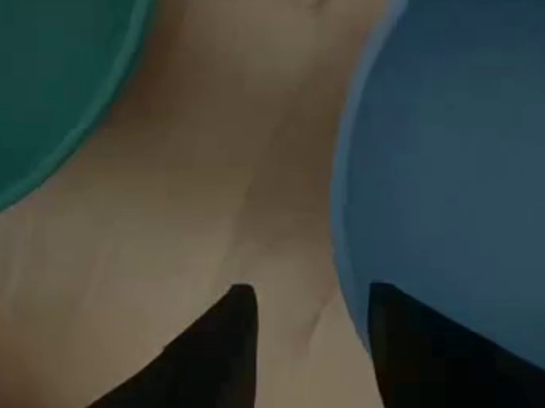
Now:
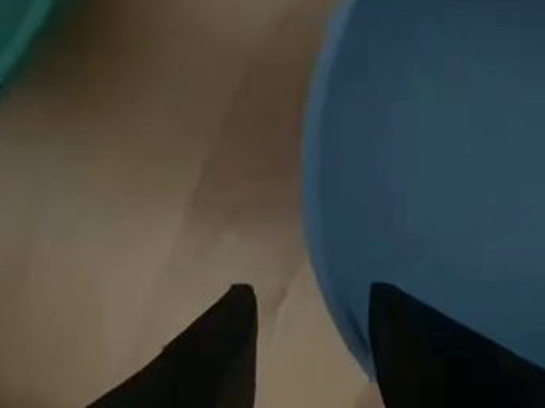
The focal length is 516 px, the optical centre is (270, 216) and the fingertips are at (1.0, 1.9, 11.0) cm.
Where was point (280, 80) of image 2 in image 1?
[311, 123]
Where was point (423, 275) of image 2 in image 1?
[446, 299]
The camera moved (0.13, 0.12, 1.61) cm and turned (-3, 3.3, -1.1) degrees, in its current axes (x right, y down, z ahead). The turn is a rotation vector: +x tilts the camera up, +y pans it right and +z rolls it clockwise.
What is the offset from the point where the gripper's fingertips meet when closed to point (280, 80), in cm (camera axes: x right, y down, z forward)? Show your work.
Same point in image 1: (311, 123)
Lens distortion: small
Without the rotation = (311, 123) rotated by (3, -3.3, 1.1) degrees = (284, 96)
Disparity in y = 96 - 80 = 16 px
Pixels from centre = 96 - 216 = -120 px
Depth = (focal length · move down - pixels from centre · move ahead) / disparity = (516 · 0.12 - (-120) · 1.61) / 16 = (61.92 - (-193.2)) / 16 = 255.12 / 16 = 15.9 cm
Right of the camera = (x - centre x) · depth / focal length = (280 - 270) · 15.9 / 516 = 0.3 cm
Down from the camera = (y - centre y) · depth / focal length = (80 - 216) · 15.9 / 516 = -4.2 cm
From the fingertips = (right, down, depth) - fingertips = (0.3, -4.2, 15.9) - (1.0, 1.9, 11.0) = (-0.7, -6.1, 4.9) cm
Would the fingertips close on that exact spot? no
